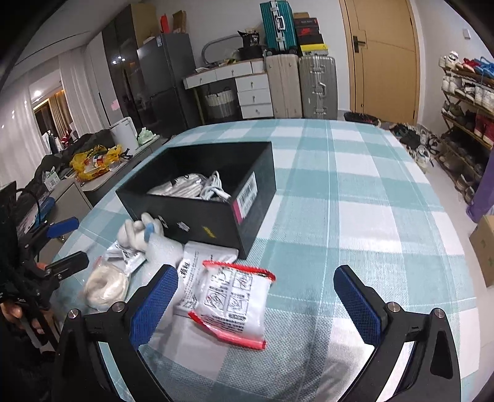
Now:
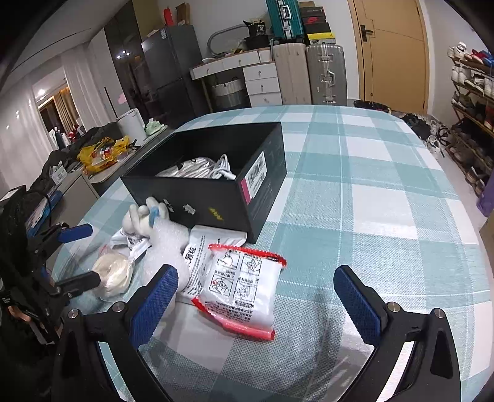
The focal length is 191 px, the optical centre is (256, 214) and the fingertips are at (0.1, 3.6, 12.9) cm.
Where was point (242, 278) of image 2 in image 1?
[234, 293]
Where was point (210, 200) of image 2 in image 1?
[203, 218]
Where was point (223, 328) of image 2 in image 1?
[218, 339]
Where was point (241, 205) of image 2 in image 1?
[232, 223]
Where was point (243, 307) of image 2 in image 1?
[236, 319]
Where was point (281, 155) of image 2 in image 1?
[271, 173]
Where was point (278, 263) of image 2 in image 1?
[267, 278]
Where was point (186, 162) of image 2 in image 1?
[179, 178]
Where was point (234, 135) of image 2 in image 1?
[226, 153]
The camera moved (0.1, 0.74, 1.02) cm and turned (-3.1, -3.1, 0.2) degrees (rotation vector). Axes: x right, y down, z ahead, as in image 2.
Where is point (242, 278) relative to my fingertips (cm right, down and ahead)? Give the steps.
Same point in image 1: (234, 293)
Lens distortion: small
With the camera's turn undone = (234, 293) rotated by (3.1, 3.1, -0.2) degrees = (245, 281)
Disparity in x = 245 - 242 = 3 px, too small to triangulate
Depth by eye ≈ 12.5 cm
Right of the camera ≈ -1.0 cm
Down from the camera ≈ 4.4 cm
From the fingertips = (right, down, depth) - fingertips = (-1.0, 4.4, 12.5) - (0.1, 3.6, 12.9) = (-1.1, 0.8, -0.4) cm
Would the fingertips close on that exact spot? yes
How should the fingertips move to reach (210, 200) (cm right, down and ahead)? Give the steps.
Same point in image 1: (203, 218)
Lens distortion: small
With the camera's turn undone = (203, 218) rotated by (3.1, 3.1, -0.2) degrees = (214, 208)
Disparity in y = 208 - 200 = 8 px, too small to triangulate
Depth by eye ≈ 15.9 cm
Right of the camera ≈ -4.0 cm
Down from the camera ≈ -1.2 cm
From the fingertips = (right, down, depth) - fingertips = (-4.0, -1.2, 15.9) - (0.1, 3.6, 12.9) = (-4.1, -4.8, 3.0) cm
Would the fingertips close on that exact spot? no
